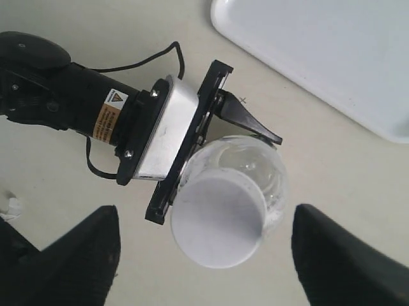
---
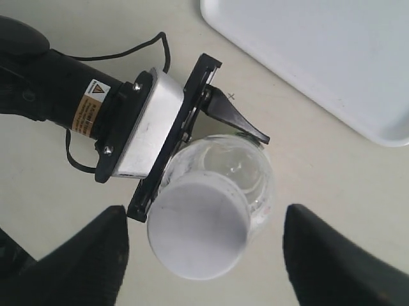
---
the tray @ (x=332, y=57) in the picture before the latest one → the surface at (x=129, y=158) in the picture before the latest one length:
24 centimetres
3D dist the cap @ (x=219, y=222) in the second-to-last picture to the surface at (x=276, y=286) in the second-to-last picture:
28 centimetres
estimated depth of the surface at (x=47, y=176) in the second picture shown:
42 centimetres
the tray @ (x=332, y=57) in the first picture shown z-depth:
33 centimetres
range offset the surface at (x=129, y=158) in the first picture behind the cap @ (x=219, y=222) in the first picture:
9 centimetres
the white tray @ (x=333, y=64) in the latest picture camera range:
32 centimetres
